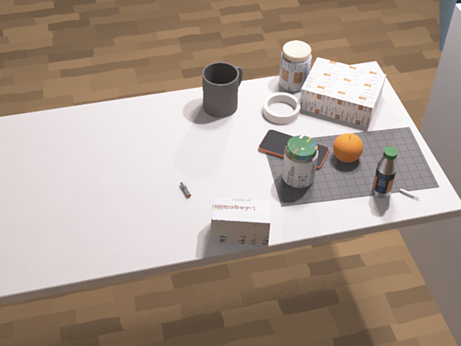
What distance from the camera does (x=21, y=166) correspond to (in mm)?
1740

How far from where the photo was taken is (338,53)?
10.843 ft

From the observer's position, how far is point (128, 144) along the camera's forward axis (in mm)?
1795

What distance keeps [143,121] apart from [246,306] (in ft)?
2.694

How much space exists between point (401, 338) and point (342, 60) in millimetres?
1399

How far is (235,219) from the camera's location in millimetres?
1540

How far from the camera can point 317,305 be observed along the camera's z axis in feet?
7.858

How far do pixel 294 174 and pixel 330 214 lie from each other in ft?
0.401

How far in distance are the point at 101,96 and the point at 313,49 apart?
977 millimetres

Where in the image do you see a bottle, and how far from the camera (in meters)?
(385, 173), 1.628 meters

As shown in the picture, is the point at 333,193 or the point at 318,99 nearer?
the point at 333,193

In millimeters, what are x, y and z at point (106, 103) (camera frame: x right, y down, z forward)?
(-320, -179, 1897)

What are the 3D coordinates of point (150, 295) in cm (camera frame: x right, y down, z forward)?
(-26.3, 39.9, 241.1)

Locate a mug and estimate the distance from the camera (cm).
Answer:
[220, 94], 181.0 cm

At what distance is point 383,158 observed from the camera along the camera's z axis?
161.7cm

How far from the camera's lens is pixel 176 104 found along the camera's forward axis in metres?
1.897

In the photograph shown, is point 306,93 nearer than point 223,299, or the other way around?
point 306,93

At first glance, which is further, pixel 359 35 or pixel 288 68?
pixel 359 35

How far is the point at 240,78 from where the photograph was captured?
1897 millimetres
